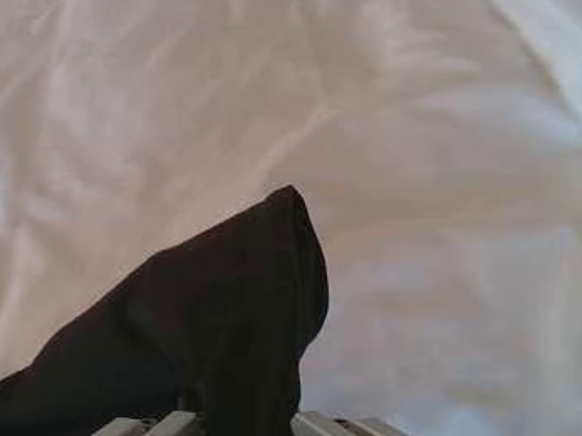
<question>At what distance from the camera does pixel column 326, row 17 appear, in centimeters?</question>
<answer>Approx. 62.0 centimeters</answer>
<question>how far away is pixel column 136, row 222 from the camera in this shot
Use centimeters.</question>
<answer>Approx. 46.4 centimeters</answer>
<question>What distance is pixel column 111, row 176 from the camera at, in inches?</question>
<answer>Approx. 20.0 inches</answer>
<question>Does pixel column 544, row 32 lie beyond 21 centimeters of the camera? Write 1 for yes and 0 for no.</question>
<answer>1</answer>
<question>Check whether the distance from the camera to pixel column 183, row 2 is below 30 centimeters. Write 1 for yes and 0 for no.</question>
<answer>0</answer>
